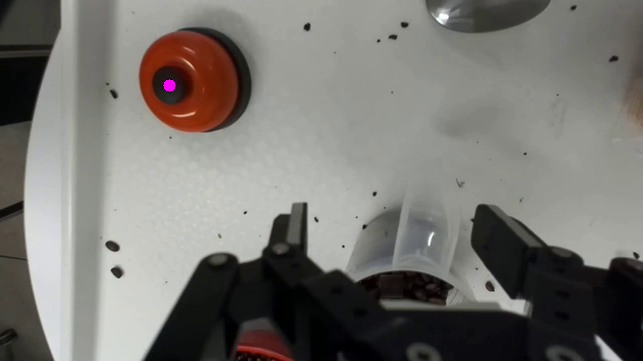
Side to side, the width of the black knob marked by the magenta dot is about 0.9 inches.
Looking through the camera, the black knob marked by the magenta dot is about 8.8 inches away.
